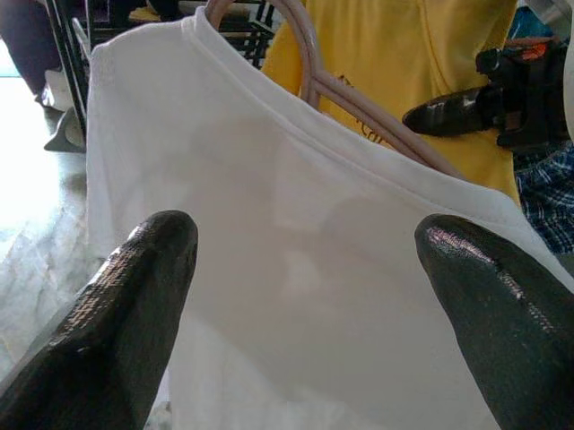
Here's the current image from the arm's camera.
Depth reading at the white shirt at (296, 270), in inches? Answer in a sentence. -> The white shirt at (296, 270) sits 7.7 in from the camera.
Between point (85, 291) and point (322, 211), which is further from where the shot was taken? Answer in a sentence. -> Of point (322, 211) and point (85, 291), the more remote from the camera is point (322, 211).
State how much farther from the camera point (408, 40) is than point (183, 138). Give it in inches. Answer in a sentence. -> Seen from the camera, point (408, 40) lies further off than point (183, 138) by about 3.4 in.
Is point (463, 210) or is point (150, 268) the farther one from the camera? Answer in a sentence. -> Of point (463, 210) and point (150, 268), the more distant from the viewpoint is point (463, 210).
What distance is point (445, 229) from the camera at, in inches? Answer in a sentence. -> The z-distance from the camera to point (445, 229) is 3.6 in.
So how far is the white shirt at (296, 270) from point (408, 40), in inches? Answer in a sentence. -> A straight line from the white shirt at (296, 270) to point (408, 40) would be 8.9 in long.
Point (445, 229) is how far from point (322, 211), in inches? Answer in a sentence. -> Measured in 3D, the distance from point (322, 211) to point (445, 229) is 3.3 in.
